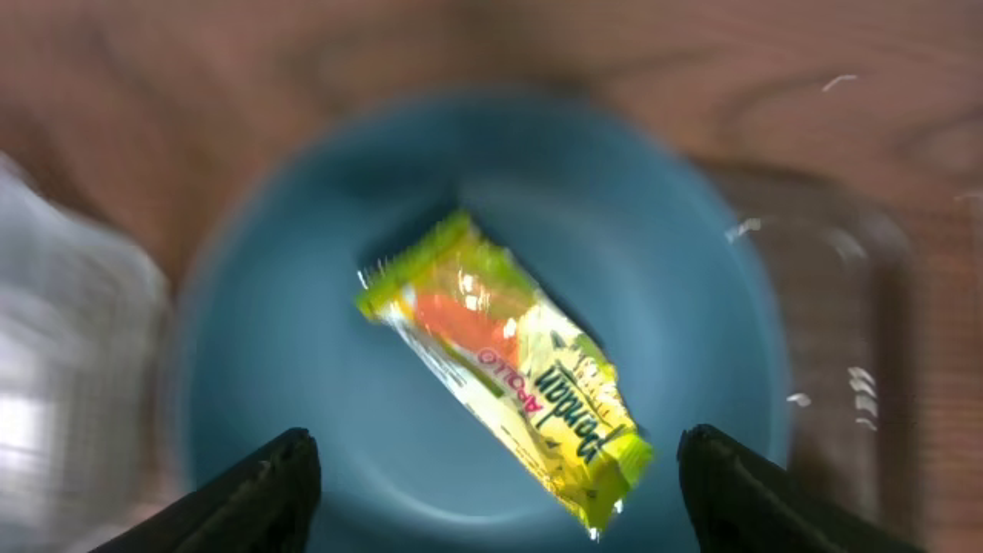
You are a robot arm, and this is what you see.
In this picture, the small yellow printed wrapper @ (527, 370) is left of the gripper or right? Right
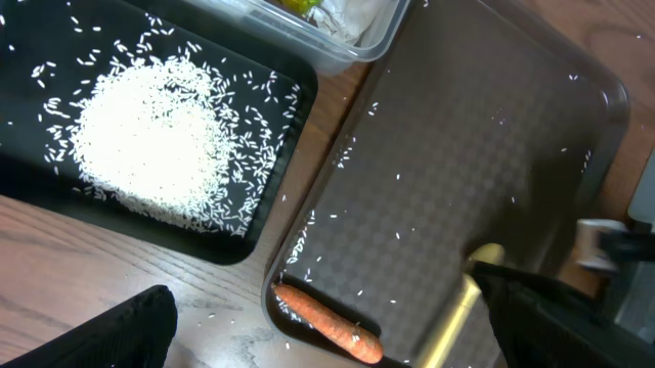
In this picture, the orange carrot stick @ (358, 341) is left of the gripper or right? Right
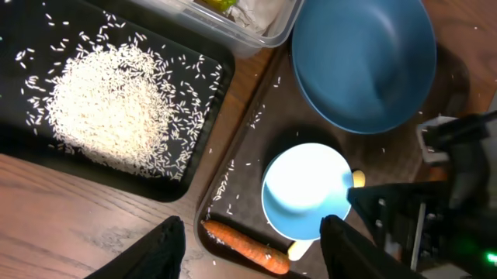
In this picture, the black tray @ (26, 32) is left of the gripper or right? Left
